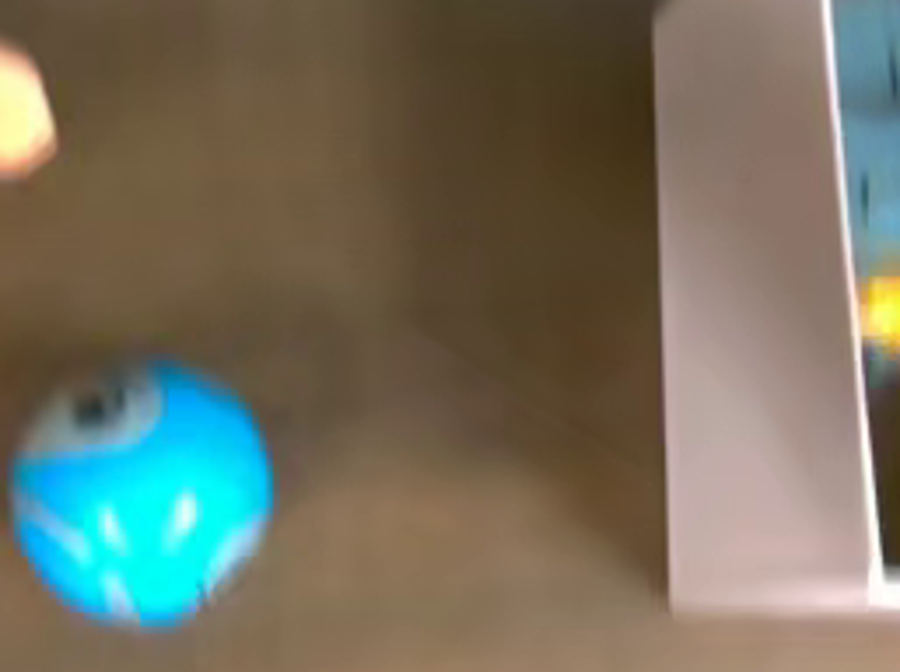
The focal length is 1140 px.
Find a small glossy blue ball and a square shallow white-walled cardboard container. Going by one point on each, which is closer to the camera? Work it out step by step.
Small glossy blue ball: at (145, 491), depth: about 24.3 cm
Square shallow white-walled cardboard container: at (754, 292), depth: about 27.9 cm
Depths: 24.3 < 27.9
Closer to the camera: small glossy blue ball
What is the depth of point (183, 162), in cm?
32.7
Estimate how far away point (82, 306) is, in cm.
31.0
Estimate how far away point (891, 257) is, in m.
0.286
